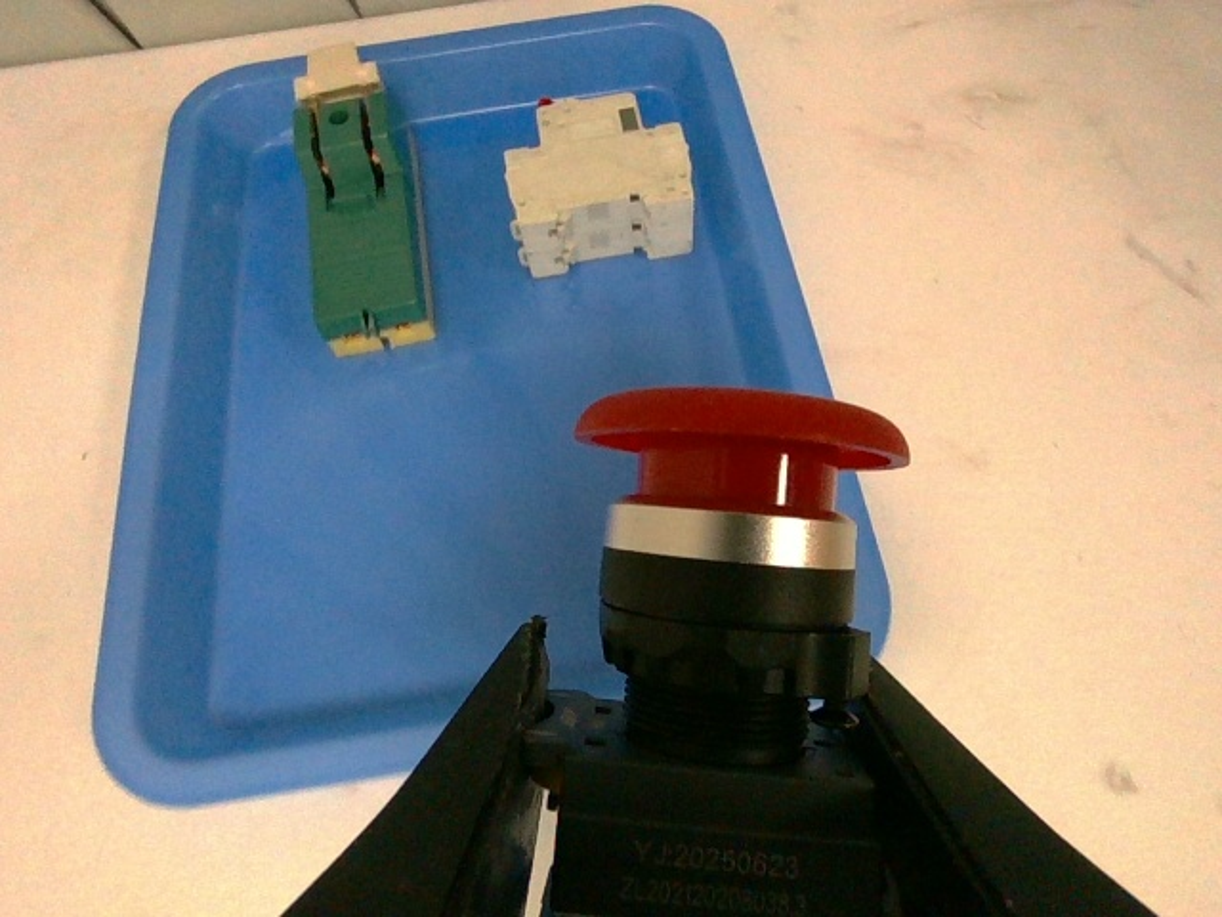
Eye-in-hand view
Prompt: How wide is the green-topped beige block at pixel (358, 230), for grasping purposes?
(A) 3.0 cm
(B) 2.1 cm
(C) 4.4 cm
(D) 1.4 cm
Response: C

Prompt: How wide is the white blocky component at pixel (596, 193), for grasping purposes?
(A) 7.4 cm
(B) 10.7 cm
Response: A

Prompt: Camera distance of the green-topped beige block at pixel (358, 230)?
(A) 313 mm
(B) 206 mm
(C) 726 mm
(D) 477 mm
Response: A

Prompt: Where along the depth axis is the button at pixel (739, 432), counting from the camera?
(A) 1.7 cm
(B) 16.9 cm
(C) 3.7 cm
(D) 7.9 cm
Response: D

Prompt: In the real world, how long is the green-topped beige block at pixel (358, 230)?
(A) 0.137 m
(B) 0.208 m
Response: A

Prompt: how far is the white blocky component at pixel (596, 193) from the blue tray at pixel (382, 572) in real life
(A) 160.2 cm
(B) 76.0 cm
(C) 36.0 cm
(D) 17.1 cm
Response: D

